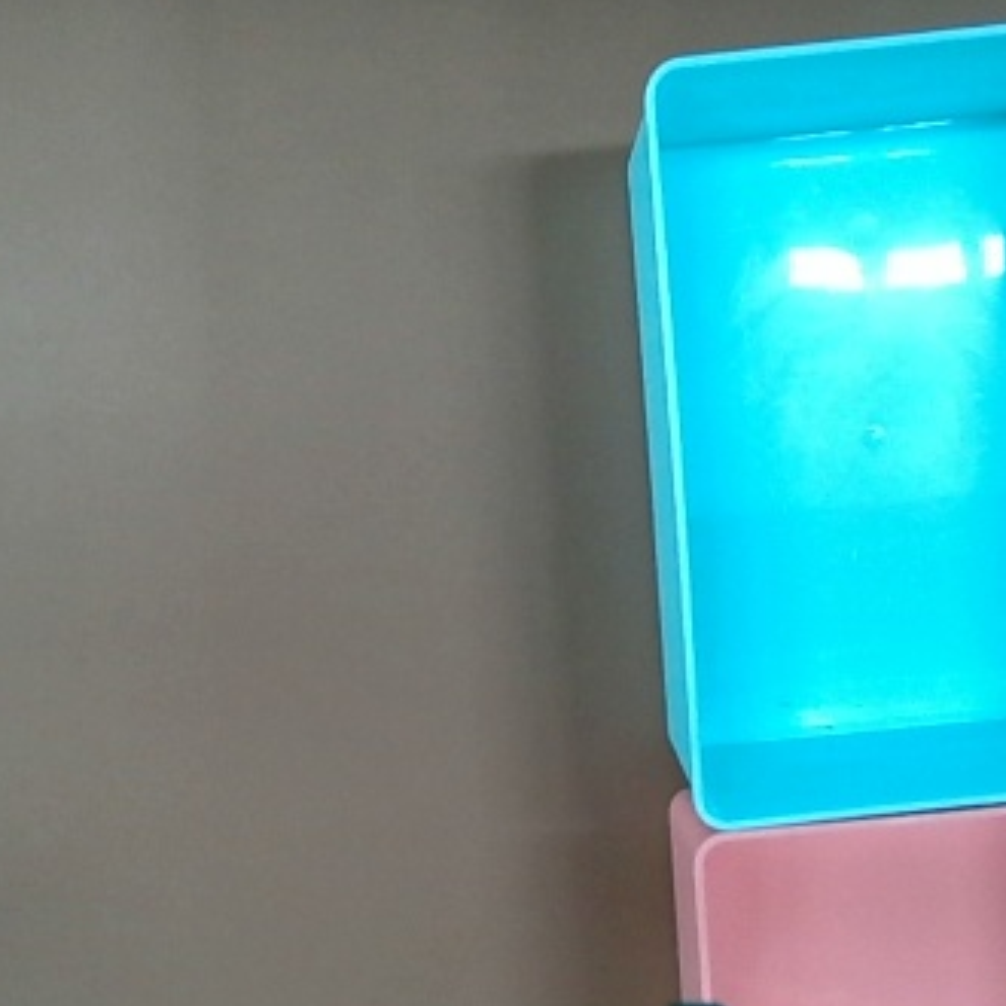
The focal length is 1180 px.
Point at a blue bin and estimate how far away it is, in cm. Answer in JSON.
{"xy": [943, 266], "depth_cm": 57.8}
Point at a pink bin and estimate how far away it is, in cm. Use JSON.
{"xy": [998, 998], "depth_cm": 62.2}
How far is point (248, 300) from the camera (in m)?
0.583
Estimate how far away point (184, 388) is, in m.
0.589
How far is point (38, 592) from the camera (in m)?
0.602
